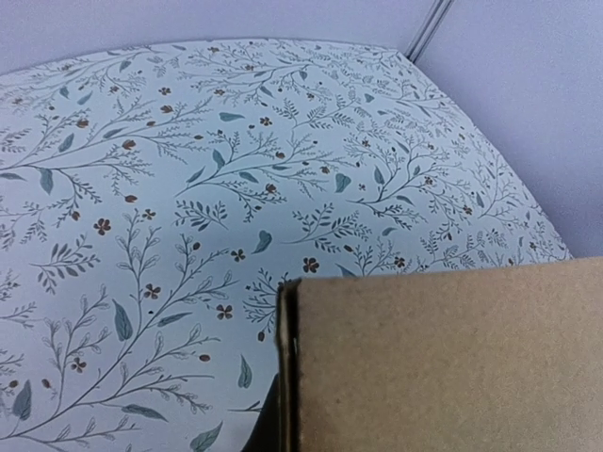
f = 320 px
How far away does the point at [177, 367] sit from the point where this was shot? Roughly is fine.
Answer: around 215 millimetres
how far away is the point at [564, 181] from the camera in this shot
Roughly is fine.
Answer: around 513 millimetres
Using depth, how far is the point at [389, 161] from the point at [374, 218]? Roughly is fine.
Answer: around 114 millimetres
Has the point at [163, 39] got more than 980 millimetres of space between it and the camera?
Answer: no
